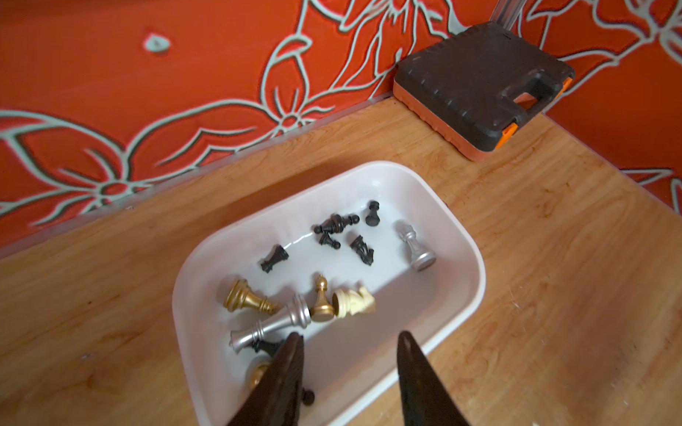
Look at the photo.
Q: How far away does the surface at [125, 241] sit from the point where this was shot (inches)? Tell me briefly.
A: It's 10.9 inches away.
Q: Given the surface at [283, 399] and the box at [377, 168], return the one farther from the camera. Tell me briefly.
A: The box at [377, 168] is further away.
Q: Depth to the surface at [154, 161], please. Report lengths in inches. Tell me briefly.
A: 12.2 inches or so.
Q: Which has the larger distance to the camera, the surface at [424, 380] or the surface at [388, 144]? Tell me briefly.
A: The surface at [388, 144] is more distant.
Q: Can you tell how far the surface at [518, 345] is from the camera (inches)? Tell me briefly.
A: Around 9.9 inches.
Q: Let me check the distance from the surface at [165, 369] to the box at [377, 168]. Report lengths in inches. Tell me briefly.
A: It comes to 10.4 inches.
